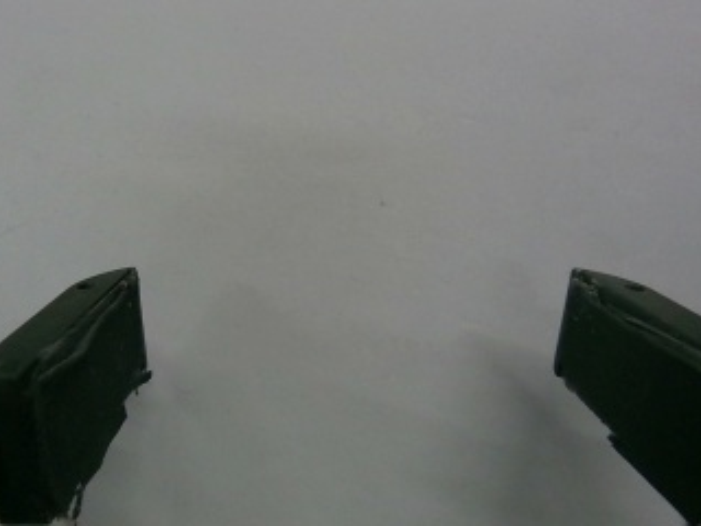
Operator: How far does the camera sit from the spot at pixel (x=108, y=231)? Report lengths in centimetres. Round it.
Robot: 13 centimetres
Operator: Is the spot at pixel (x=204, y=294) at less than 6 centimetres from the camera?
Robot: No
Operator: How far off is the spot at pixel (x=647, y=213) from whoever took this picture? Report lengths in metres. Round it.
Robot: 0.14 metres
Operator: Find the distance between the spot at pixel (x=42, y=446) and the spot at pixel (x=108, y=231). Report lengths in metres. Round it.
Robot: 0.08 metres
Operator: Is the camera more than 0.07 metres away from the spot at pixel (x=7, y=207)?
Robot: Yes
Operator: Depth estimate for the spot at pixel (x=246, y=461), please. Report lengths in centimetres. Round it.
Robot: 11 centimetres
